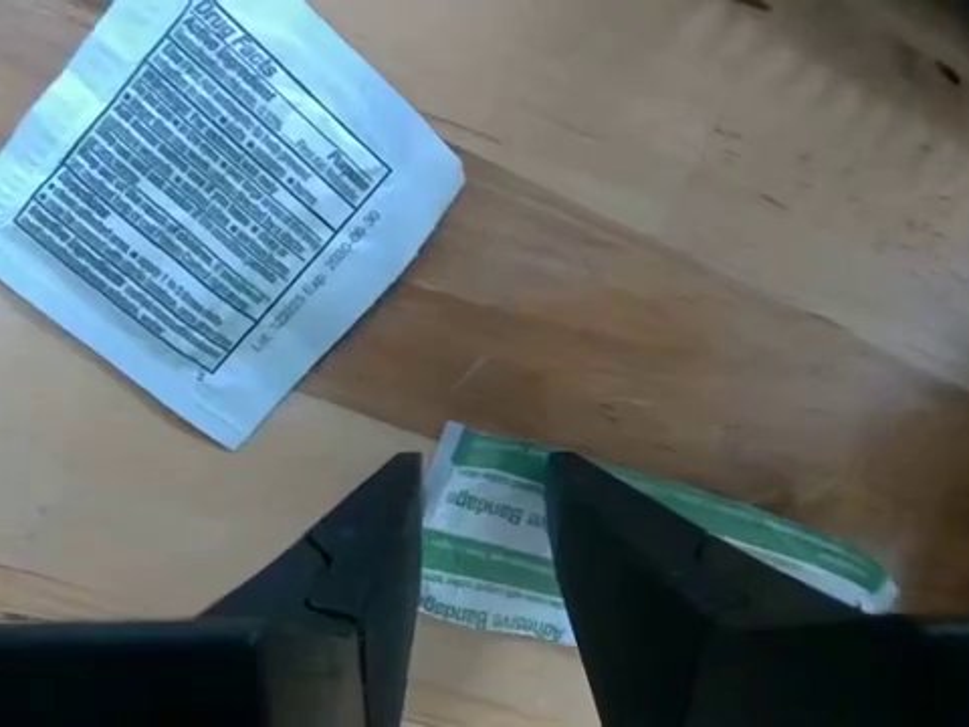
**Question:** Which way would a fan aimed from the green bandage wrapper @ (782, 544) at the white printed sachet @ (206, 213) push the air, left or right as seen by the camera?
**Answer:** Left

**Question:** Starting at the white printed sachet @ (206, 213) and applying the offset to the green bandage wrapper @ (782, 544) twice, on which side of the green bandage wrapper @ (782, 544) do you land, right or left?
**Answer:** Right

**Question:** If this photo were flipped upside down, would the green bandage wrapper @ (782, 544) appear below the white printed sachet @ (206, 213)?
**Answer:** No

